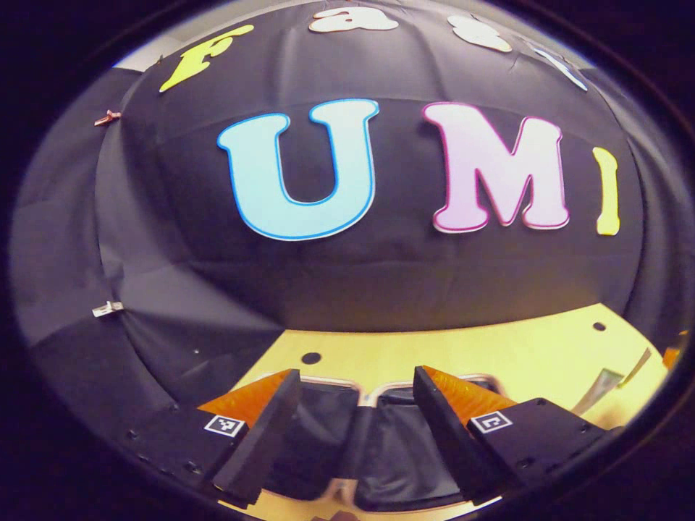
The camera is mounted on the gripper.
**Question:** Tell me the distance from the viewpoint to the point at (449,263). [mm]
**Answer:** 452 mm

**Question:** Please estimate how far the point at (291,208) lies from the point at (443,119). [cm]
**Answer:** 35.9 cm

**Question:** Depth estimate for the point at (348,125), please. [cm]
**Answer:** 36.1 cm

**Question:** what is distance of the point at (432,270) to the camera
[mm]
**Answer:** 465 mm

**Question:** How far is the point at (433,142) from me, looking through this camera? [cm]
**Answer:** 35.9 cm

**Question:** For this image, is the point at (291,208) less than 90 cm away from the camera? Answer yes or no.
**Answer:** yes

